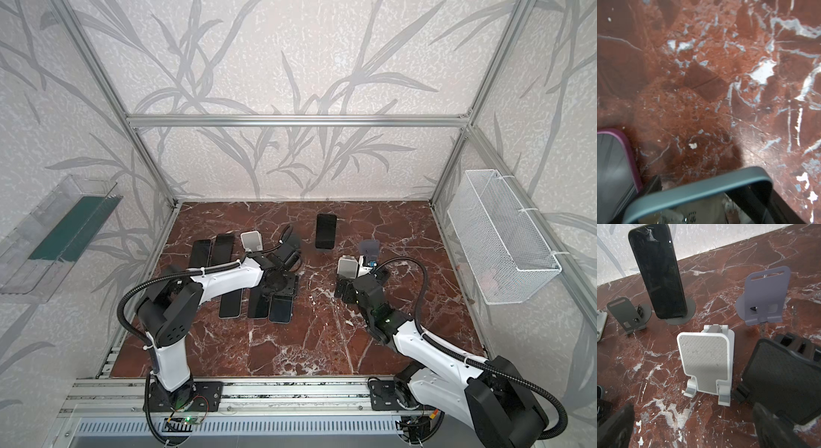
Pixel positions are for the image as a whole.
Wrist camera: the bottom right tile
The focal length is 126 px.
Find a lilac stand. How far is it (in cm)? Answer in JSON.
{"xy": [767, 297], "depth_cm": 19.9}
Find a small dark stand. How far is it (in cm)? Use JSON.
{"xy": [629, 315], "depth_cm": 30.6}
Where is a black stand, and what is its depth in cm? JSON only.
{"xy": [788, 379], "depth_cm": 11.5}
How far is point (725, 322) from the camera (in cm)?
26.0
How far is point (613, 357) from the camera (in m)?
0.306
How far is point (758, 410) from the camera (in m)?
0.087
